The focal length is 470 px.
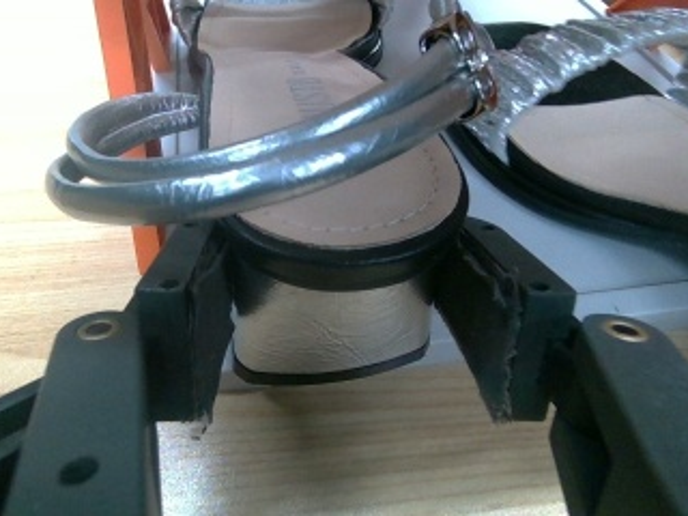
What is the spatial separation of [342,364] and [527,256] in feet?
0.134

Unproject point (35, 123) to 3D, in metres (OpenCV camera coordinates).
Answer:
(-0.127, -0.056, 0.181)

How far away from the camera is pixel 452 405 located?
131 mm

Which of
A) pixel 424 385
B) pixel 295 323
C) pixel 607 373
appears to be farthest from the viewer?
pixel 424 385

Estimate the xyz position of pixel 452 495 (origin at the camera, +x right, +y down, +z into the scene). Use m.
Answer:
(0.026, 0.058, 0.117)

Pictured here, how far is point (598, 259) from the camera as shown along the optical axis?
0.158 meters

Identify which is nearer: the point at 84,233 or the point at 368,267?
the point at 368,267

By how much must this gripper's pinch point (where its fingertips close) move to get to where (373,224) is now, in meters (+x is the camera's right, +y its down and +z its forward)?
(0.010, -0.001, -0.022)

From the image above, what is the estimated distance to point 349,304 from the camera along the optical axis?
86mm

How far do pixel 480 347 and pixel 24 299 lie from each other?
13.1 cm

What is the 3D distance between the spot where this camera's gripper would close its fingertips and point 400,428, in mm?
56

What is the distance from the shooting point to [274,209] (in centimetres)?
8.6

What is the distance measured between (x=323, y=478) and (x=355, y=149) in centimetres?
8.2

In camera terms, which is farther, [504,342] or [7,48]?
[7,48]

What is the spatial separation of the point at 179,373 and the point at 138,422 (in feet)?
0.069

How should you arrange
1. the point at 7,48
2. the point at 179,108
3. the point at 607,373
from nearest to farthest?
the point at 607,373, the point at 179,108, the point at 7,48

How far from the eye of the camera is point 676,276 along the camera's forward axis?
156 millimetres

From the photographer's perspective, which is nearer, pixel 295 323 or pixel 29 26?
pixel 295 323

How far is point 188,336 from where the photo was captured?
0.240 feet

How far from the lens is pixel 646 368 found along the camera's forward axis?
0.216 ft

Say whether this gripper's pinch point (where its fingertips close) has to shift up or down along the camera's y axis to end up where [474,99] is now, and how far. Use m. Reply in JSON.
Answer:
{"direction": "up", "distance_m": 0.026}

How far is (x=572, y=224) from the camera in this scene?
0.169 metres

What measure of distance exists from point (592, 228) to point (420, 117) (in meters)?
0.110

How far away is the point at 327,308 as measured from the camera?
8.6 centimetres

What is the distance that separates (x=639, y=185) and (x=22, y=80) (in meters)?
0.250

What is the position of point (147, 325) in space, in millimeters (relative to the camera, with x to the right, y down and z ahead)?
(-32, 11, 72)

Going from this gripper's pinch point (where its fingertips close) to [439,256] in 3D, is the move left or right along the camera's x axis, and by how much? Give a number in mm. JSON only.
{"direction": "right", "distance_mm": 23}
